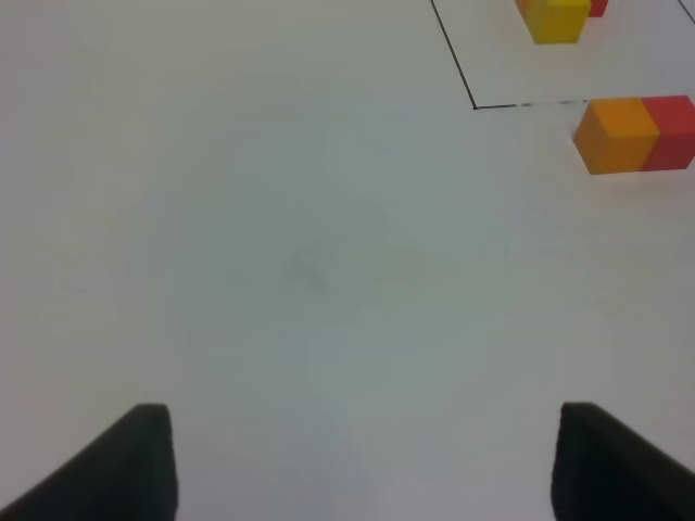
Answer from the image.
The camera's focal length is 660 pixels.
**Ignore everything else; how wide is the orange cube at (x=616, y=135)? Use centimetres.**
6.2 centimetres.

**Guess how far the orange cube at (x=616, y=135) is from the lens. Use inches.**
18.8 inches.

